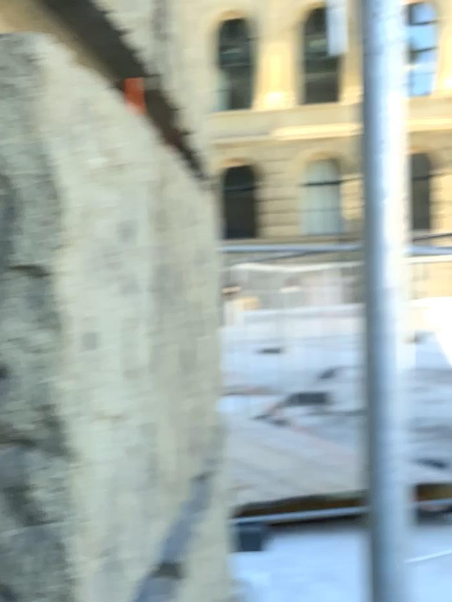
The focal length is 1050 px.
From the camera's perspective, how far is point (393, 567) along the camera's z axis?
979 mm

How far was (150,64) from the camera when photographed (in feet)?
4.06

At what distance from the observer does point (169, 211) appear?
1346 millimetres

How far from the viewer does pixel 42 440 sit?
0.70 meters

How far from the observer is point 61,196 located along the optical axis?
72cm

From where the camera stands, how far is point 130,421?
0.94 meters

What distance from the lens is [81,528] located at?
0.72 m

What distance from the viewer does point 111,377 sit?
852 millimetres
